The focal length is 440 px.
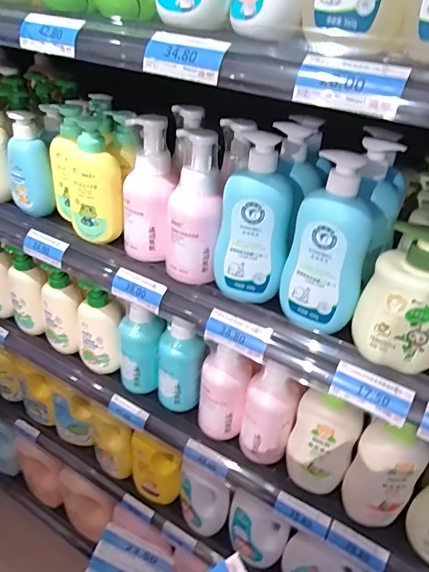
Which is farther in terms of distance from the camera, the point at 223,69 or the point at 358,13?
the point at 223,69

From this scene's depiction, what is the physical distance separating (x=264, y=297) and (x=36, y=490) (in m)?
1.12

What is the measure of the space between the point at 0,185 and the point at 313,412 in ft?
1.96

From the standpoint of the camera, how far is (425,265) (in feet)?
1.35

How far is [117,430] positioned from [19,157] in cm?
60.1

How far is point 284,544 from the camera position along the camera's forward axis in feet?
2.78

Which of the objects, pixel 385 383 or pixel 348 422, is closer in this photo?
pixel 385 383

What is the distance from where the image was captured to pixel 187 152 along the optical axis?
51.4cm

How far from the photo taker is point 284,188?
1.550 ft

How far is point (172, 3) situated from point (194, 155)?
0.16 metres

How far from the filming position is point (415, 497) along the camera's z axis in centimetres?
60.6

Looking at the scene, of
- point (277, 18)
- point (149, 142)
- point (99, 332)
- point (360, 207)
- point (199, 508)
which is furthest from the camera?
point (199, 508)

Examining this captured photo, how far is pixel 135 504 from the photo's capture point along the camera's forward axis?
1.01 meters

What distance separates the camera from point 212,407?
68.9 centimetres

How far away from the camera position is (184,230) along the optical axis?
537mm

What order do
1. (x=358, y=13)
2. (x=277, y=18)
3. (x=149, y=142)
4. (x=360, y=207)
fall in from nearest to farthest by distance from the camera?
(x=358, y=13) < (x=277, y=18) < (x=360, y=207) < (x=149, y=142)

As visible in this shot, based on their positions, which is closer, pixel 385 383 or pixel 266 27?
pixel 266 27

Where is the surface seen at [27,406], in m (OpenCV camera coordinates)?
(-0.473, 0.304, 1.134)

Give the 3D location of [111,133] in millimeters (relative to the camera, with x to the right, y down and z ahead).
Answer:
(-149, -221, 624)

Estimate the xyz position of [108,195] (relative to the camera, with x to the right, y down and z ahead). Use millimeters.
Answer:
(-144, -124, 593)

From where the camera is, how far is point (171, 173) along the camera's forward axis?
56.9 centimetres

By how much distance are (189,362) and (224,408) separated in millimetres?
92

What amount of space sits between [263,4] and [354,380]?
0.37 meters
